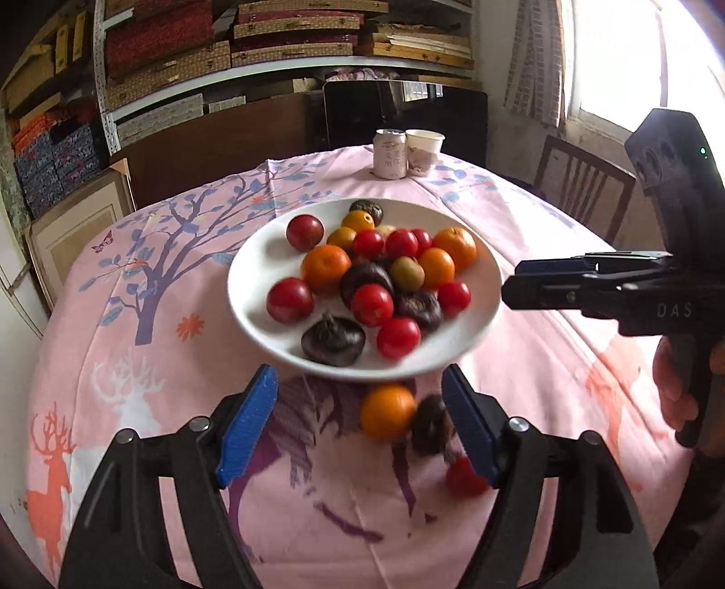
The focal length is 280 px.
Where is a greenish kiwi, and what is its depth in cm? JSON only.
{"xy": [407, 272], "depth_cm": 22.3}
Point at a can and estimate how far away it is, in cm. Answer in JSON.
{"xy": [389, 153], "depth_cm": 44.9}
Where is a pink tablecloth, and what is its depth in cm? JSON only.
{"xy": [191, 290], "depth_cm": 27.2}
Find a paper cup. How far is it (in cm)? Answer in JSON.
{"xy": [422, 151], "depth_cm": 45.5}
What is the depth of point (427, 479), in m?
0.146
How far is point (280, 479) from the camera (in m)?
0.146
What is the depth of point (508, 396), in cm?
18.3
